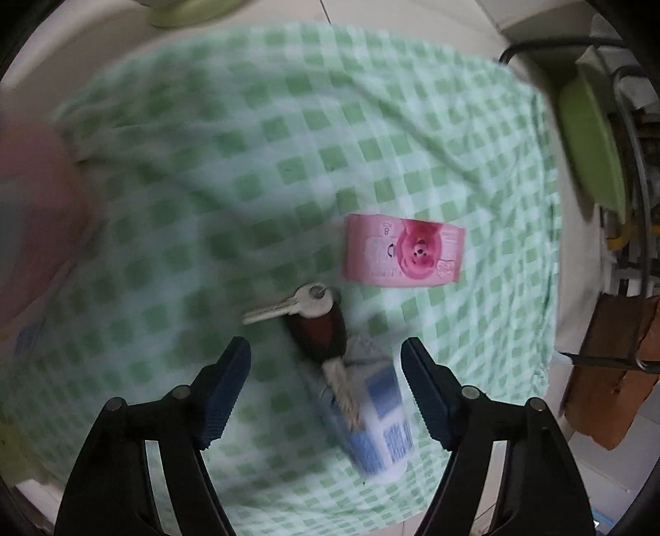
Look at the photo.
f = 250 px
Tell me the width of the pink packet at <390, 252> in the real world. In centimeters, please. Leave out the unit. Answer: 4.1
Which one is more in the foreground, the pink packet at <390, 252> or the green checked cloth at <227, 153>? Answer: green checked cloth
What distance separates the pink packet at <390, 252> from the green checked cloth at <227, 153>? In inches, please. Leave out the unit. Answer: 4.3
